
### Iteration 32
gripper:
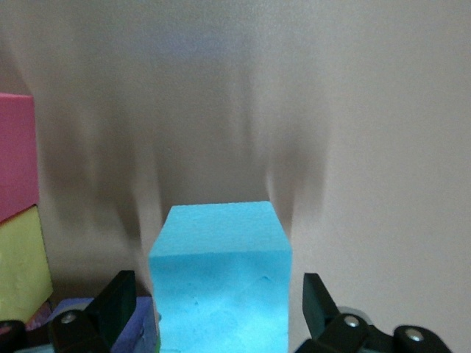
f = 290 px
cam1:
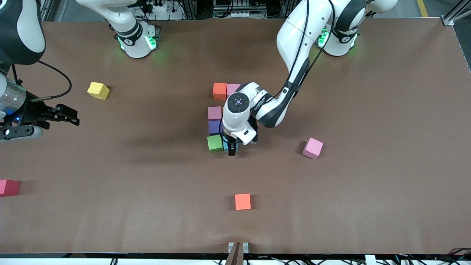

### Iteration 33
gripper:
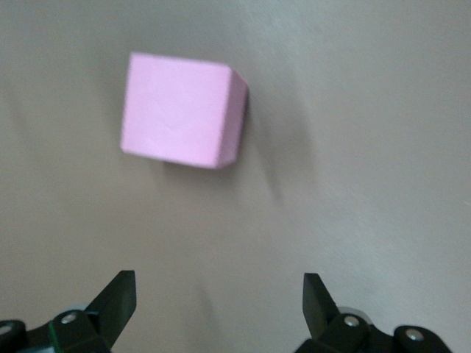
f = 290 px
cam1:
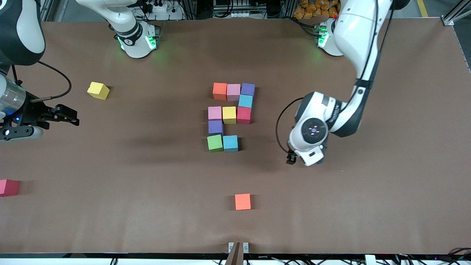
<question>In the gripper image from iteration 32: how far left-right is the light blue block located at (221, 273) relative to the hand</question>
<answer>For the fingers to line up with the light blue block located at (221, 273), the hand should shift 0.004 meters to the right.</answer>
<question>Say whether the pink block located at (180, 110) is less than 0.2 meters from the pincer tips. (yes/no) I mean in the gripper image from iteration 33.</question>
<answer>yes</answer>
